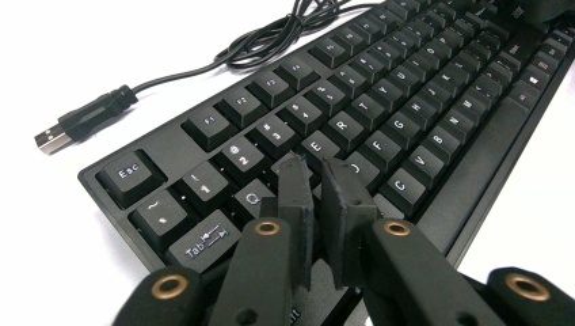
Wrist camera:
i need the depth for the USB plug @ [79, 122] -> It's 13.3 cm away.
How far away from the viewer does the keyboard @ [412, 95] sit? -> It's 16.6 cm away.
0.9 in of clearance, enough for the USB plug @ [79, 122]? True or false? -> True.
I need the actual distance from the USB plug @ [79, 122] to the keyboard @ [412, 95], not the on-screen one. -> 17.1 cm or so.
